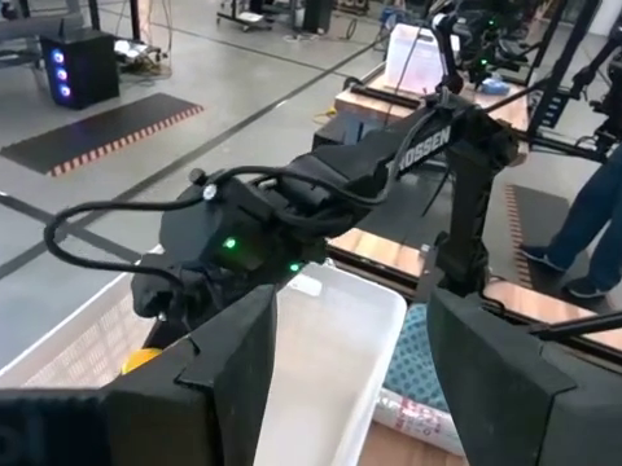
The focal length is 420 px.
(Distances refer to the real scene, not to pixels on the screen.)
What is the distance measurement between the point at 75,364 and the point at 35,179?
2.295 meters

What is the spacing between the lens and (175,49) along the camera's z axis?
4320 millimetres

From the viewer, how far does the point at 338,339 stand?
564 millimetres

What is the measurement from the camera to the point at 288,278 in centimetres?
37.1

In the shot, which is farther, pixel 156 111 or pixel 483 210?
pixel 156 111

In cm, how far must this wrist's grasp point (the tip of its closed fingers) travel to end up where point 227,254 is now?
20.8

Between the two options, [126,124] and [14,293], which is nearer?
[14,293]

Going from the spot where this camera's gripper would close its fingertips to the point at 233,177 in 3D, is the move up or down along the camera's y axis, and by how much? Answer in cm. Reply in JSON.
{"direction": "up", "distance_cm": 6.0}

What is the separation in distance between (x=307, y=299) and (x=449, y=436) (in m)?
0.265

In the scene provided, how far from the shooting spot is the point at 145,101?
3.271 meters

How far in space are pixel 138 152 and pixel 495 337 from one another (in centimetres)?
286.9

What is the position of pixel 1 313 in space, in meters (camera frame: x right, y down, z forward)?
(-1.186, 0.311, 1.620)

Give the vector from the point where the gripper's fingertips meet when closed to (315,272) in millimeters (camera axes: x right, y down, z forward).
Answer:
(-7, 30, 425)

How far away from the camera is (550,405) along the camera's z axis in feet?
0.204

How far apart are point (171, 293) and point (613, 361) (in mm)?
786

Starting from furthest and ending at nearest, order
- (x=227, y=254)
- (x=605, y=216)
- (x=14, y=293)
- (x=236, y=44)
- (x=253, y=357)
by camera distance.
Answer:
(x=236, y=44)
(x=605, y=216)
(x=14, y=293)
(x=227, y=254)
(x=253, y=357)

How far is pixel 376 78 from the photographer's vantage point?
89.42 inches

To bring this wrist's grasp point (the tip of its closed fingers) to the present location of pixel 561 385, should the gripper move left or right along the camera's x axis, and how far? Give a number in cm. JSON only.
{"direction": "right", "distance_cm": 2.4}

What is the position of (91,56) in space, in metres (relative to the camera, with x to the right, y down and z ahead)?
(-1.510, -1.218, 2.908)

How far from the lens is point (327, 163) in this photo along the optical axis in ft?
1.224

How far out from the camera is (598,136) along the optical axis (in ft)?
5.567

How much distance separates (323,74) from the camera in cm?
431.8

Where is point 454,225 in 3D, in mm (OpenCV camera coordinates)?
(222, -11, 644)

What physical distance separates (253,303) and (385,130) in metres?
0.353

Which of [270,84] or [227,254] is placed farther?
[270,84]

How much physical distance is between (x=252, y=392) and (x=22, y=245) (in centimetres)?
223.6

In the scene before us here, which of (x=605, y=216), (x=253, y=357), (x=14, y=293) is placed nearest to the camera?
(x=253, y=357)
